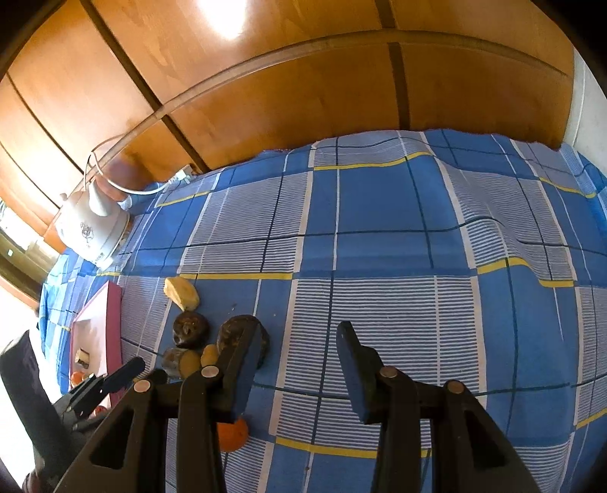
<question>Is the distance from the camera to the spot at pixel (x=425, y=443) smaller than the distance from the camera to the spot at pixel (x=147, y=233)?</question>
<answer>yes</answer>
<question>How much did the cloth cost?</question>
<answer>The photo doesn't show a price, so I can't tell what it cost.</answer>
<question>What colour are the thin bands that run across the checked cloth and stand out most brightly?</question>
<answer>They are yellow.</answer>
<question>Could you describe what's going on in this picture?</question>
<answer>A wide, distorted view looks over a surface covered with a checked cloth, with wooden panelling behind it. A pale kettle-like object with a cord, a pink-edged tray or box and a cluster of round, fruit-like items are on the left. Black gripper parts reach in from the bottom of the view.</answer>
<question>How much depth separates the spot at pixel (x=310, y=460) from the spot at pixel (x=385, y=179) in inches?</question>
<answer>That's about 4.4 inches.</answer>
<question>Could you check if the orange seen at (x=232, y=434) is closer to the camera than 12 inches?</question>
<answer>yes</answer>
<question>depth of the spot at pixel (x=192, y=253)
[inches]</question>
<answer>11.7 inches.</answer>
